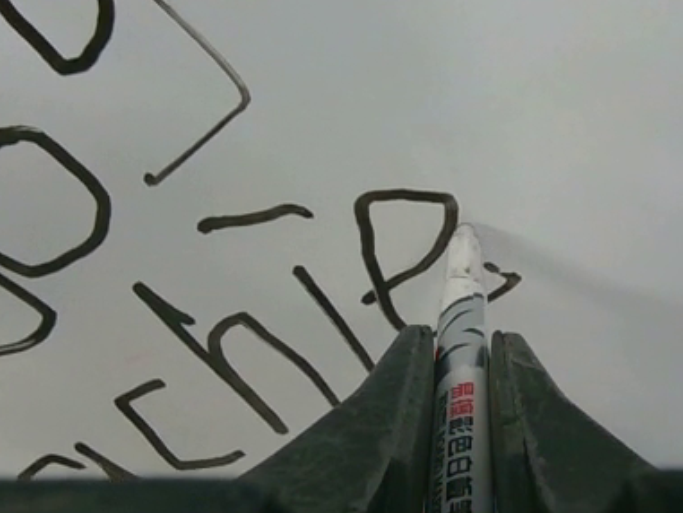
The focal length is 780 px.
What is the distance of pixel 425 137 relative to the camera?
180 mm

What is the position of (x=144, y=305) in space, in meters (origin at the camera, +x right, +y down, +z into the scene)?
(-0.047, 0.012, 0.201)

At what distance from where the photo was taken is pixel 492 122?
0.178 metres

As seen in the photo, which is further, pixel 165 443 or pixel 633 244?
pixel 165 443

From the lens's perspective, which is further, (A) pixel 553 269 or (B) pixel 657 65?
(A) pixel 553 269

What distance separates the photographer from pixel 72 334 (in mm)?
205

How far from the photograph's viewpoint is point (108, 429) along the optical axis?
22.0 centimetres

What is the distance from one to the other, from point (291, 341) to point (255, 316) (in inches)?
0.46

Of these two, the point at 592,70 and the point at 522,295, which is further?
the point at 522,295

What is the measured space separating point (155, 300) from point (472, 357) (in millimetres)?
96

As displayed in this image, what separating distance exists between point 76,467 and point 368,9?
147mm

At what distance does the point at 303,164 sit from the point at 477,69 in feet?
0.148

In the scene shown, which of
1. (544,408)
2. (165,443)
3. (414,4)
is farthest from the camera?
(165,443)

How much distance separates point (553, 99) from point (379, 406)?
102mm

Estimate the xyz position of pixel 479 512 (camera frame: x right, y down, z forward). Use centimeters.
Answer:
(1.8, 3.3, 9.8)

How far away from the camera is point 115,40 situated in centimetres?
16.9

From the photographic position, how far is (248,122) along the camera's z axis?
0.178 meters

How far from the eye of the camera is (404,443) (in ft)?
0.291

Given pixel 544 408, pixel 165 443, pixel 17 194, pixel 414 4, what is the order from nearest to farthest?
pixel 544 408
pixel 414 4
pixel 17 194
pixel 165 443

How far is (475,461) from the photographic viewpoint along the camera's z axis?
10.6 centimetres

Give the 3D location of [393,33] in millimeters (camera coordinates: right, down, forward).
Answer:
(12, -48, 168)

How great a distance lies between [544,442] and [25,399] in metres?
0.164

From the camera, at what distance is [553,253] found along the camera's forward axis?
0.639ft
